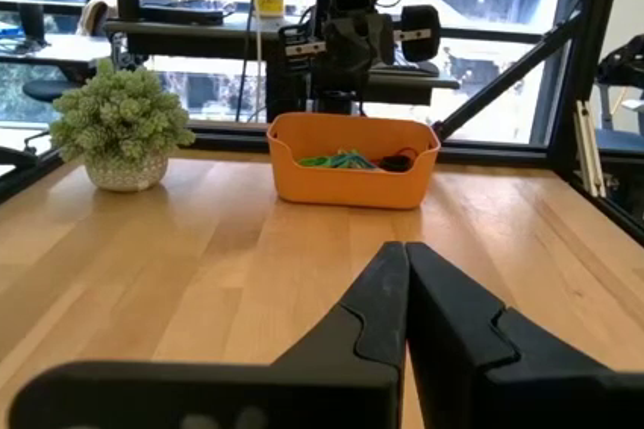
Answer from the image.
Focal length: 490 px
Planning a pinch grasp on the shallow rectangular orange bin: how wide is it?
Roughly 7.3 inches.
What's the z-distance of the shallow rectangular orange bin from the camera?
Roughly 26.9 inches.
